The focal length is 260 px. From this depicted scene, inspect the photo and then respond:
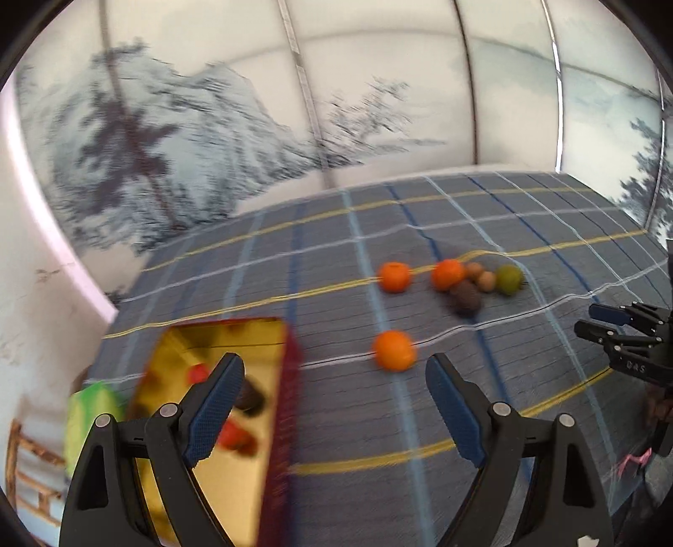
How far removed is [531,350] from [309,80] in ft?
2.442

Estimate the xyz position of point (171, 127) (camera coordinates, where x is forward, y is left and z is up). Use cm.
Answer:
(50.3, 44.5, 43.2)

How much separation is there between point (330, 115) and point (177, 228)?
22.57 inches

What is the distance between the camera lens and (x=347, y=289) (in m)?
0.340

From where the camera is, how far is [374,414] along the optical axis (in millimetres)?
211

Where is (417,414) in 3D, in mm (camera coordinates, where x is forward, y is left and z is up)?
(201, -73, -114)

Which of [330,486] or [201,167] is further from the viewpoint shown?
[201,167]

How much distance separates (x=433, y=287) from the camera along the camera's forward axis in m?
0.308

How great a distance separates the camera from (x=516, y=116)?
1.916 ft

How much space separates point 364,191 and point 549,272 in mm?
429

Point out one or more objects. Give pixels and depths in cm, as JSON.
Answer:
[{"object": "tin", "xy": [269, 337], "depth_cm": 27.8}]

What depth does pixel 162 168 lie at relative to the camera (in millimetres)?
566

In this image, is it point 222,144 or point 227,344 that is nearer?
point 227,344

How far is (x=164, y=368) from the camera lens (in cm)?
26.0

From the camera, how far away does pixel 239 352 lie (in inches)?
11.53

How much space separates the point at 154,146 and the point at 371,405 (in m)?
0.794

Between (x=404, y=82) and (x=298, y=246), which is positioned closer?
(x=298, y=246)

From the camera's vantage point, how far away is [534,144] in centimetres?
65.0
